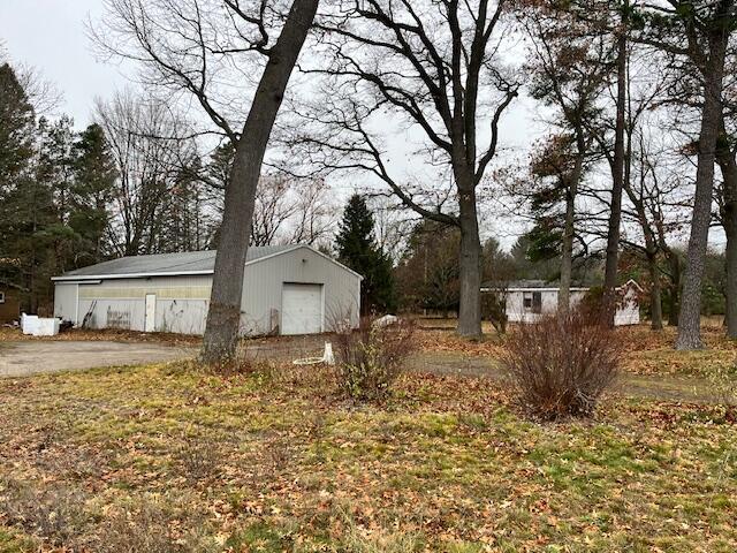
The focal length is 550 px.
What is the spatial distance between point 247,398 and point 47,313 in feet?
88.4

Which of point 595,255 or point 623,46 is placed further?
point 595,255

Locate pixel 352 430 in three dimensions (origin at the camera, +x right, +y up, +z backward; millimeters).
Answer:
(-143, -1413, -5090)

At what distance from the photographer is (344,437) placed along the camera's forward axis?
488 cm

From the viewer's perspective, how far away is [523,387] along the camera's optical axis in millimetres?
5598

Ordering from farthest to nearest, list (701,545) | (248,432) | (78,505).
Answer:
1. (248,432)
2. (78,505)
3. (701,545)

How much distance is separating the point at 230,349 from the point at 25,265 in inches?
910

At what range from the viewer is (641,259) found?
82.4 ft

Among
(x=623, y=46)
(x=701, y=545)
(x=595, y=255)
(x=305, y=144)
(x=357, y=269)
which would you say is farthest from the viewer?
(x=357, y=269)

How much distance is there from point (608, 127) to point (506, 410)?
49.6 ft

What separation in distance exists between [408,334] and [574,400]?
209 cm

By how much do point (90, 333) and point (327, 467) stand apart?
2103cm

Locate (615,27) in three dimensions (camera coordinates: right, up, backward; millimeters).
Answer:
(4933, 4979, -11062)

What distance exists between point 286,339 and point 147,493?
48.6ft

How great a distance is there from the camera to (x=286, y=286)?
67.3 ft

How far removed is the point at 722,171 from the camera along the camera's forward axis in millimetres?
16781

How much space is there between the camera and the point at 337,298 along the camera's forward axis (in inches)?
867

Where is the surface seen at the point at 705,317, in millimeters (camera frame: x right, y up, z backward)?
(21359, -2592, -35125)

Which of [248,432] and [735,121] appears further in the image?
[735,121]

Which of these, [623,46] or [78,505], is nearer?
[78,505]

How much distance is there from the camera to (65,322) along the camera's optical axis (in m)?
23.9

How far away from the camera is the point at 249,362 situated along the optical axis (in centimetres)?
848

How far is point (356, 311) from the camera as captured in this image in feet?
28.9
